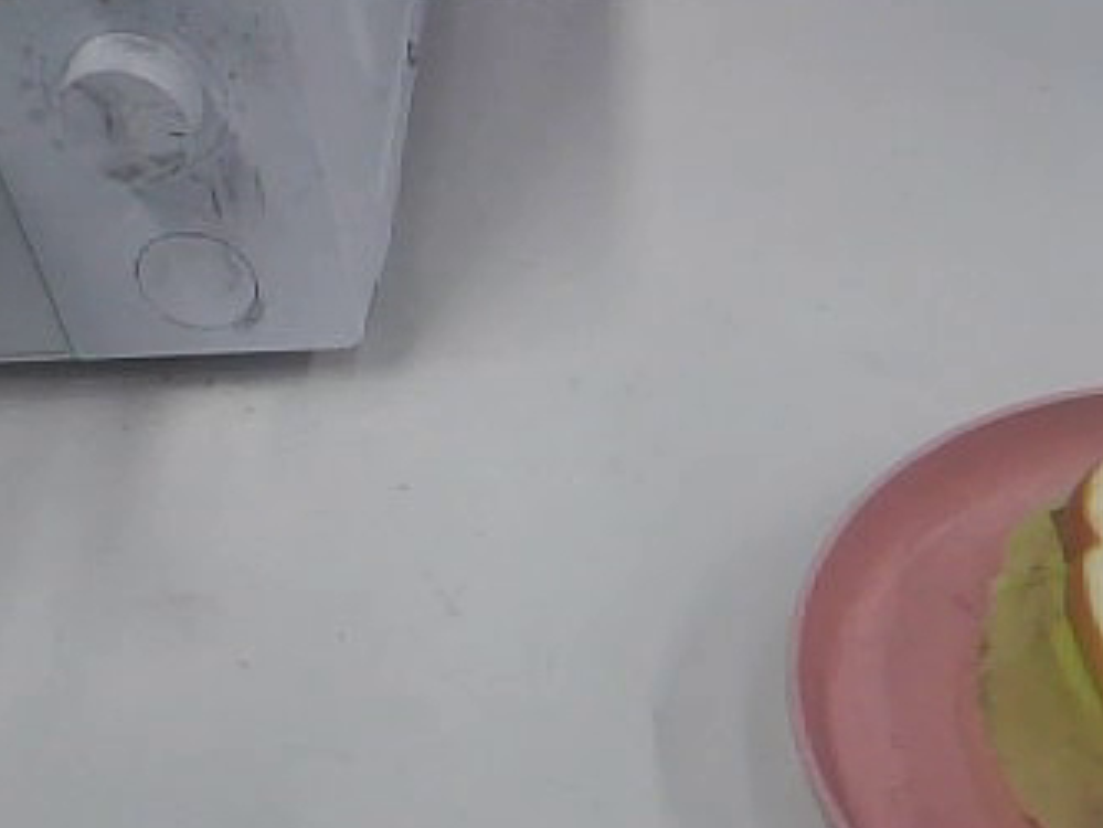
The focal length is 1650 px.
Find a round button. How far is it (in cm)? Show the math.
Location: (197, 279)
Opposite edges: (140, 281), (256, 281)
Span in the image = 256 - 140 = 116 px
Actual span ≈ 3.5 cm
Distance from the camera = focal length × actual span / span in the image = 1650 × 3.5 / 116 = 49.8 cm
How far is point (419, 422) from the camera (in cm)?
52.3
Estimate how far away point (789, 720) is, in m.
0.406
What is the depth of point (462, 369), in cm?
53.8
